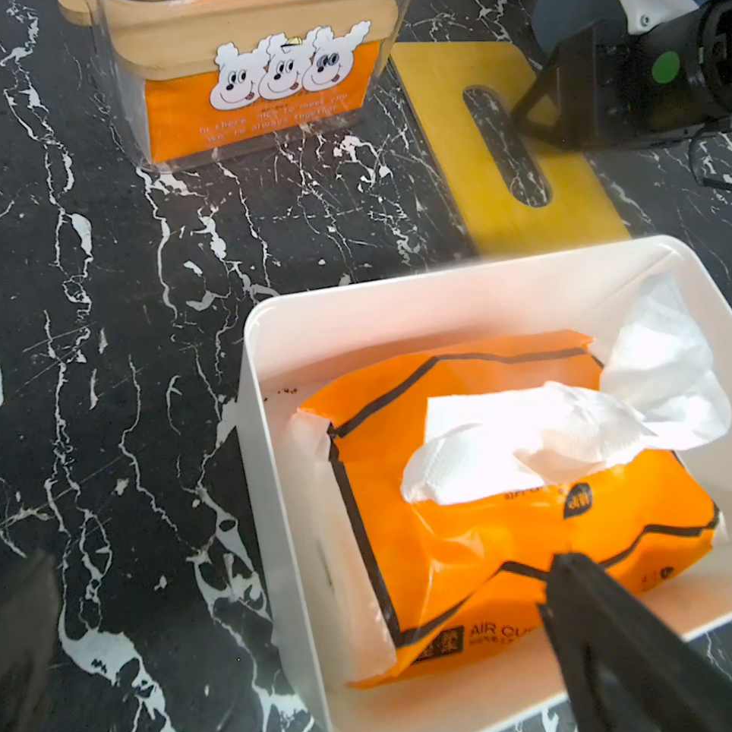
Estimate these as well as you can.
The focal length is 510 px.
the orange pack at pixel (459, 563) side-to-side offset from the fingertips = Right 44 millimetres.
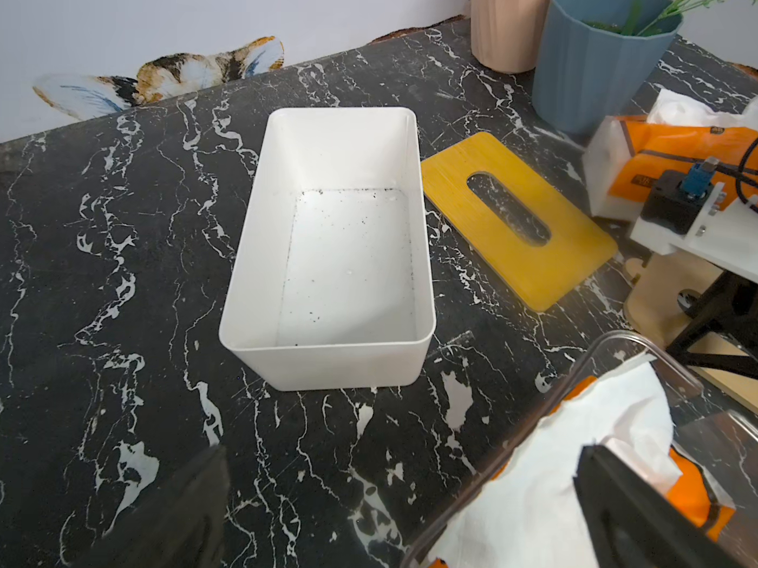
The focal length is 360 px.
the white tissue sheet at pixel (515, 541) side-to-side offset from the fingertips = Right 47 millimetres.
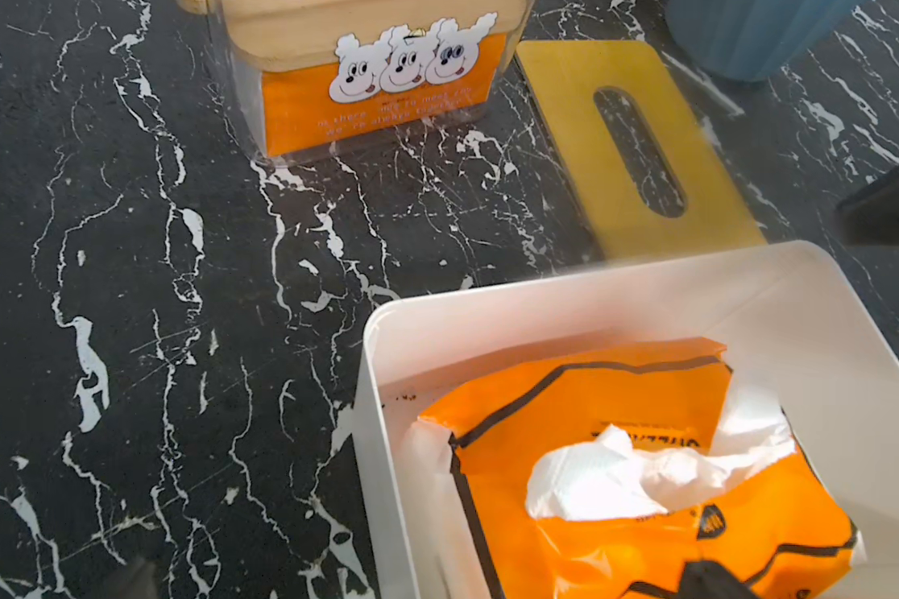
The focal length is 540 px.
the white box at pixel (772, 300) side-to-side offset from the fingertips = Right 165 millimetres.
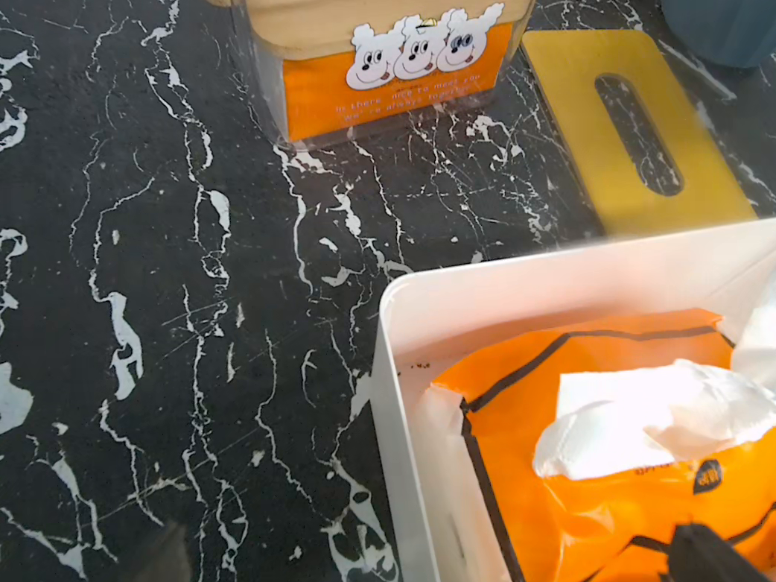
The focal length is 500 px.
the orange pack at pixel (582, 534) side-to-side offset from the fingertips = Right 42 millimetres.
